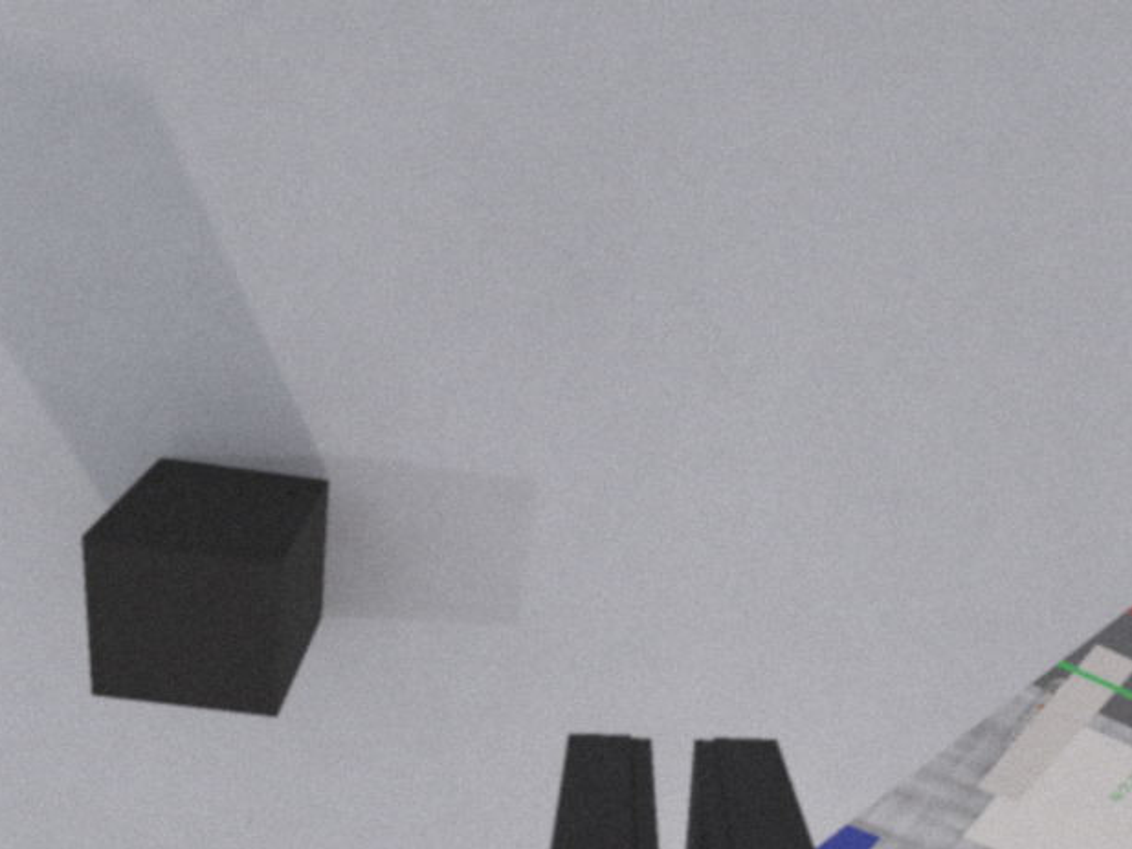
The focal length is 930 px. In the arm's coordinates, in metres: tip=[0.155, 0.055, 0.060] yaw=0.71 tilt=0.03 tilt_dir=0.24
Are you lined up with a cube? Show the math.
Cube: at (206, 587)
Spot straight below the gripper: (624, 429)
Gap right in the picture: about -0.089 m
Gap up in the picture: about -0.020 m
Picture right, in the arm's axes = (cos(yaw), sin(yaw)) = (cos(0.71), sin(0.71)) = (0.758, 0.652)
Picture up, in the arm's axes = (-sin(yaw), cos(yaw)) = (-0.652, 0.758)
Move = gap right * picture right + gap up * picture up = -0.089 * (0.758, 0.652) + (-0.020) * (-0.652, 0.758) = (-0.054, -0.073) m
New position = tip + move = (0.155, 0.055) + (-0.054, -0.073) = (0.101, -0.018) m
Length of the move = sqrt((-0.054)^2 + (-0.073)^2) = 0.091 m
Lined up (within 0.02 m)? 0.091 >= 0.02, so no
